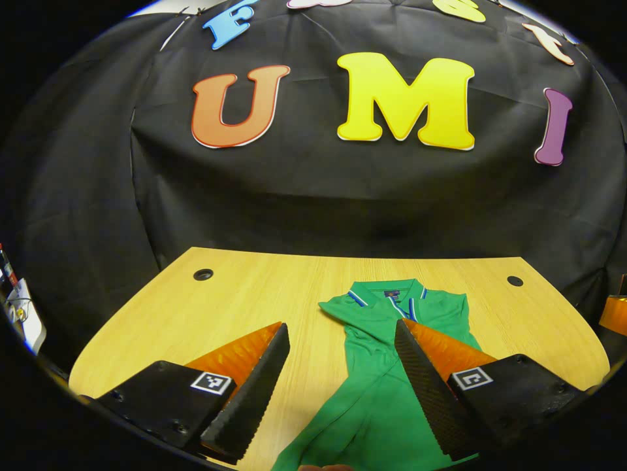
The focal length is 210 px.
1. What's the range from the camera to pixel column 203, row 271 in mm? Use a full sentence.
The estimated depth of pixel column 203, row 271 from the camera is 485 mm.
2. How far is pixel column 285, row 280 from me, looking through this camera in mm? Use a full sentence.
From the lens, pixel column 285, row 280 is about 458 mm away.
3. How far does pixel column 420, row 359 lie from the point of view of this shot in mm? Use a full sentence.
The image puts pixel column 420, row 359 at a depth of 85 mm.
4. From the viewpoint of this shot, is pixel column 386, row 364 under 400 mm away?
Yes.
